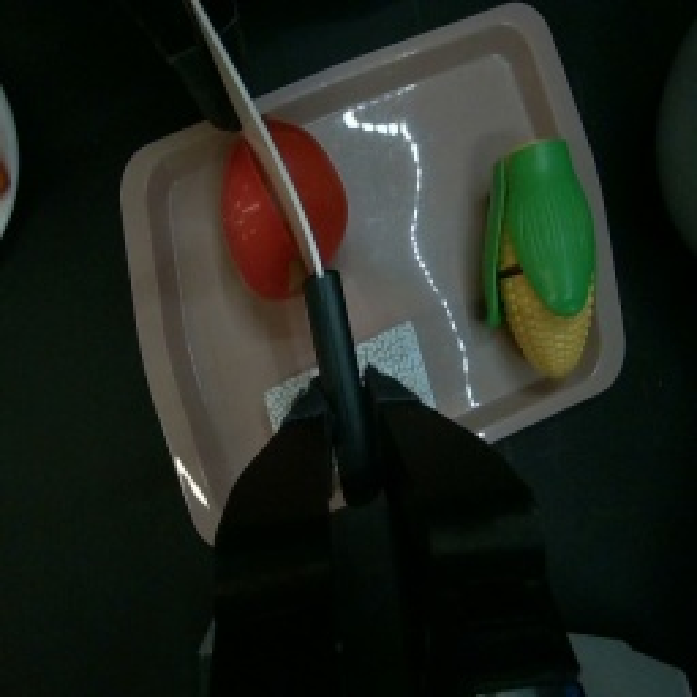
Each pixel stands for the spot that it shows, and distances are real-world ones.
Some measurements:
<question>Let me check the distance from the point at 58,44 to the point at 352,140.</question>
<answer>about 14 centimeters</answer>
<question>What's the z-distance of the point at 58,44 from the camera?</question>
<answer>about 20 centimeters</answer>
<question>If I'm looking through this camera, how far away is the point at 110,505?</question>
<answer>about 19 centimeters</answer>
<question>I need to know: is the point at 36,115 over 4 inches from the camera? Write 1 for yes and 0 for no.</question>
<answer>1</answer>
